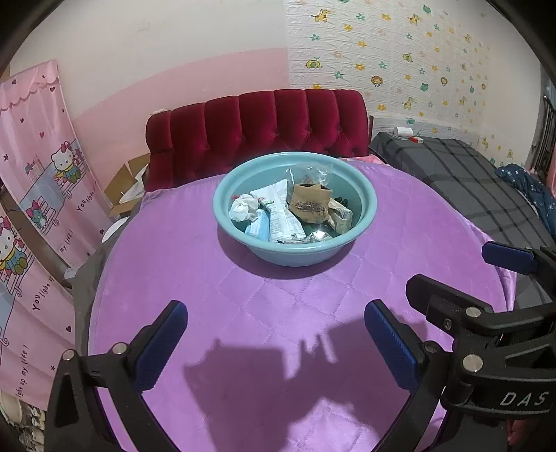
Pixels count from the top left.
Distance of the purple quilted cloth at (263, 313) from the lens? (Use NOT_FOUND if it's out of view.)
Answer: The camera is 30.2 cm from the purple quilted cloth at (263, 313).
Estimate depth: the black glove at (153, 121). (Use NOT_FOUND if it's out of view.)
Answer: NOT_FOUND
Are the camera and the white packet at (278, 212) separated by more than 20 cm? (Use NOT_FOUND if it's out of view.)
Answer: yes
